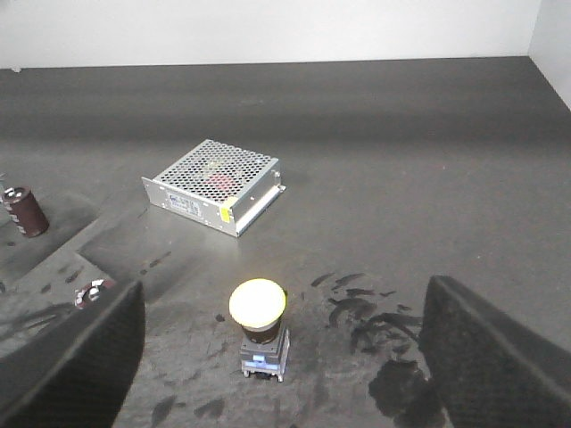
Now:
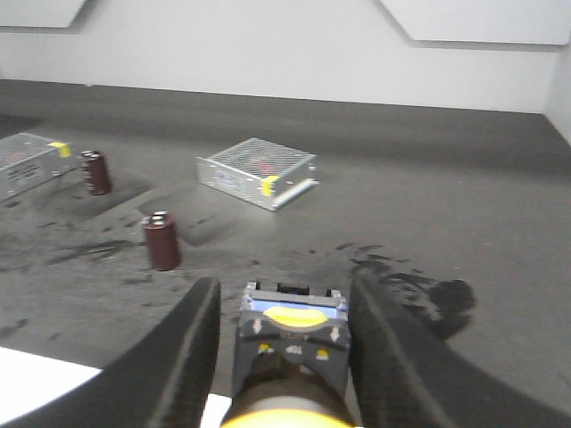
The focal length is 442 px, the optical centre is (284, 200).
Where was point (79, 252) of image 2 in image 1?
[15, 328]
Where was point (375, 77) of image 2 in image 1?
[340, 31]
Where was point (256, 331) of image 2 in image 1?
moved
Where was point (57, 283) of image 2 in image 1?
out of view
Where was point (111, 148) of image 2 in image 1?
[45, 163]
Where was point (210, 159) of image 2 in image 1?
[158, 179]
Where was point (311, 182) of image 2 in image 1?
[279, 188]
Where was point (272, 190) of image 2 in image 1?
[232, 216]
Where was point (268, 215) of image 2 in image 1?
[231, 243]
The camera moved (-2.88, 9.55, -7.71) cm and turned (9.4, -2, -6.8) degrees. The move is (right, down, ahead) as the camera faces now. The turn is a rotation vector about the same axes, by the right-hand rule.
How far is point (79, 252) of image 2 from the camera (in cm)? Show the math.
Same point in image 1: (15, 328)
Lens distortion: small
Corrected for the turn = (15, 328) rotated by (-9.4, 2, 6.8) degrees = (3, 373)
Disparity in y = 373 - 252 = 121 px
Pixels from centre = 373 - 200 = 173 px
Depth = (focal length * move down - pixels from centre * move ahead) / disparity = (442 * 9.55 - 173 * (-7.71)) / 121 = (4221.1 - (-1333.83)) / 121 = 5554.93 / 121 = 45.9 cm
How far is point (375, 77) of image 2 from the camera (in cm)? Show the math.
Same point in image 1: (340, 31)
Lens distortion: small
Corrected for the turn = (340, 31) rotated by (-9.4, 2, 6.8) degrees = (368, 117)
Disparity in y = 117 - 77 = 40 px
Pixels from centre = 117 - 200 = -83 px
Depth = (focal length * move down - pixels from centre * move ahead) / disparity = (442 * 9.55 - (-83) * (-7.71)) / 40 = (4221.1 - 639.93) / 40 = 3581.17 / 40 = 89.5 cm
